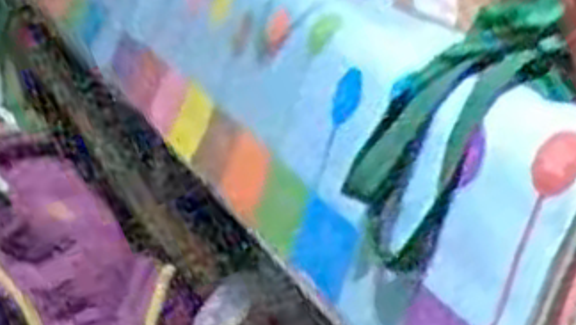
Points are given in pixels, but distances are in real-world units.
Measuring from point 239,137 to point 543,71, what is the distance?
0.43 metres

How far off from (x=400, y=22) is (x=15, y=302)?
46.0 cm

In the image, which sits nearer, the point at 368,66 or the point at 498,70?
the point at 498,70

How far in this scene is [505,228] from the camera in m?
0.85

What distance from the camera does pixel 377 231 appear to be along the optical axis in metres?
0.96

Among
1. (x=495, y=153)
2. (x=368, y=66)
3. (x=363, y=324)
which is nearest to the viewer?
(x=495, y=153)

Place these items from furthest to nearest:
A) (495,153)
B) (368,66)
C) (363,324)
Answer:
(368,66) → (363,324) → (495,153)

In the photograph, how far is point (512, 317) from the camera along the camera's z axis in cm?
81.4

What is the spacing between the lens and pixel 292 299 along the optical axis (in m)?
1.27

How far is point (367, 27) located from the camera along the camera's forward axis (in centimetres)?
114.3

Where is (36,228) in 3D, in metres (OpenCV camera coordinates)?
(-0.229, 0.061, 1.208)

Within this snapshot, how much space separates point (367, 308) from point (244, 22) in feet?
2.01

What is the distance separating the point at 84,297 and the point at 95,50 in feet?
2.06

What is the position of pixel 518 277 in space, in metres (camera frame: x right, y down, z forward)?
(0.149, 0.075, 0.823)

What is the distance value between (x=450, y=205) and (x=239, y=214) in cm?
46.5

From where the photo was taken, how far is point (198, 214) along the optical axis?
133.4cm

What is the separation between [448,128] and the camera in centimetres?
94.5

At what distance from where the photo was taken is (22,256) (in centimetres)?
123.5

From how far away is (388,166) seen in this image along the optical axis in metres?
0.97

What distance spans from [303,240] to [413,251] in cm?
20.4

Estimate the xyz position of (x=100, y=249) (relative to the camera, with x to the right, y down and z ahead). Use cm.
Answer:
(-17.4, 8.2, 122.4)
